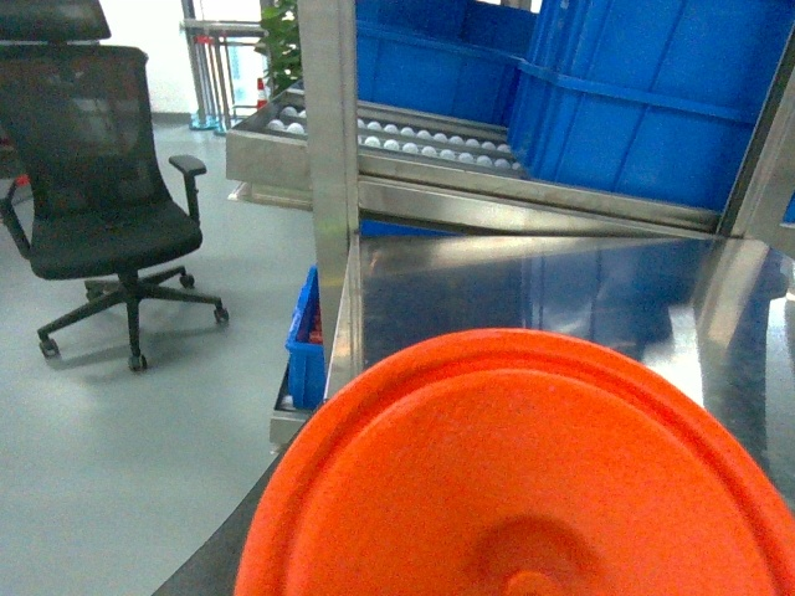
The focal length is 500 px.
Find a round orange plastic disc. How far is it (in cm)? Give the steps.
Position in the image: (498, 462)
Edges: (281, 463), (753, 463)
Apparent size = 753 - 281 = 472 px
Real size ≈ 7.6 cm
Distance from the camera = focal length × real size / apparent size = 500 × 7.6 / 472 = 8.1 cm
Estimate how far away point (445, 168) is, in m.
0.746
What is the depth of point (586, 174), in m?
0.804
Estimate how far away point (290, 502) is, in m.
0.077
